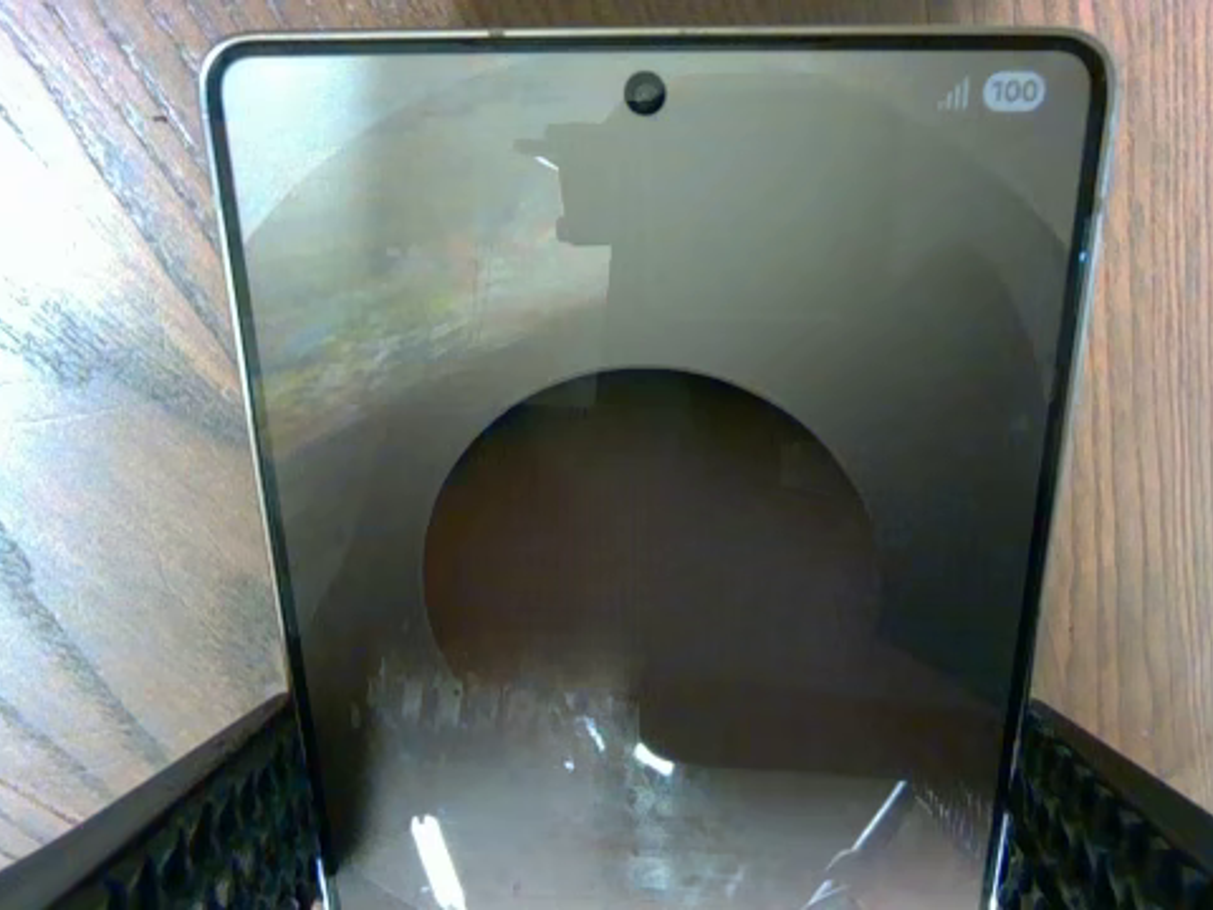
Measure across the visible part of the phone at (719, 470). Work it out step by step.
Actual size ≈ 8.2 cm
Opposite edges: (259, 470), (1057, 470)
Size in the image = 1057 - 259 = 798 px
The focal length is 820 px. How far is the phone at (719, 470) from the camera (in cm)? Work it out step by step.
Depth = focal length × actual size / size in the image = 820 × 8.2 / 798 = 8.4 cm
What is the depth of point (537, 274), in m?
0.08
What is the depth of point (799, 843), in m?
0.10
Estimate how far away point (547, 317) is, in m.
0.08
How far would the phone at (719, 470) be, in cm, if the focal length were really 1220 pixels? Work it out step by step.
Depth = focal length × actual size / size in the image = 1220 × 8.2 / 798 = 12.5 cm
